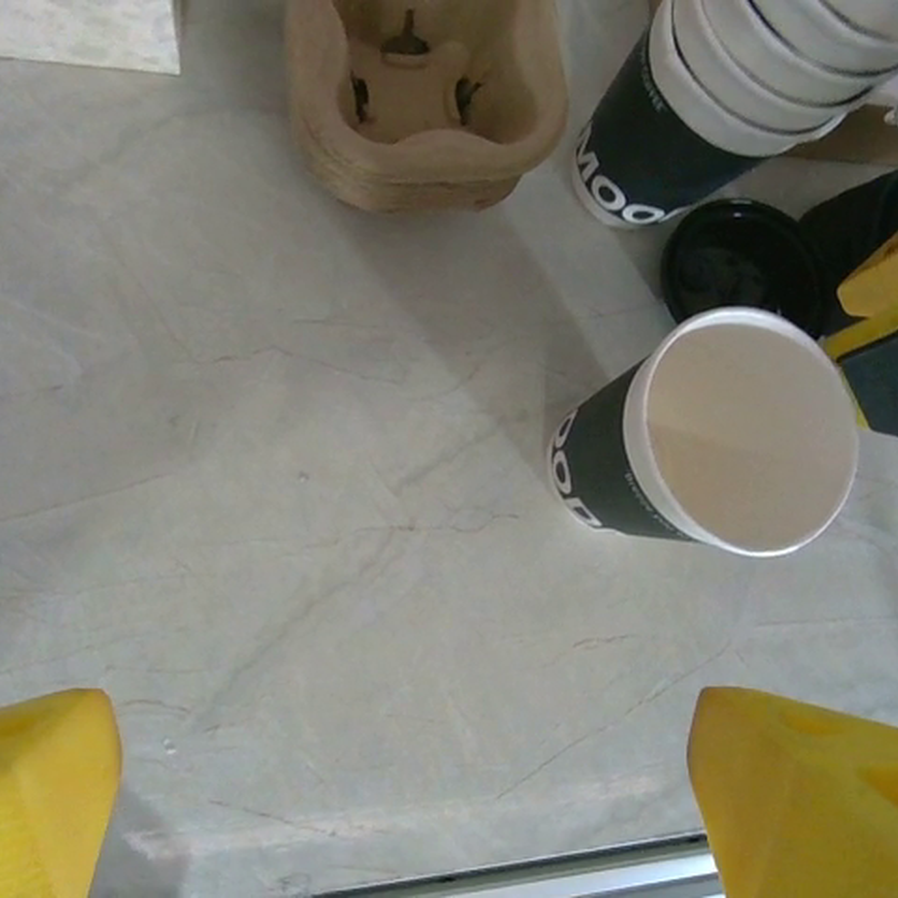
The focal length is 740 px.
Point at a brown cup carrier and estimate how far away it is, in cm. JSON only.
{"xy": [427, 103], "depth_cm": 32.5}
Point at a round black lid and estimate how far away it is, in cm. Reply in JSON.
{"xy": [738, 251], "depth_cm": 38.8}
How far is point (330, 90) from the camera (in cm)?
27.3
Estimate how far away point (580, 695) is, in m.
0.342
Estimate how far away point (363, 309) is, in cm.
34.6
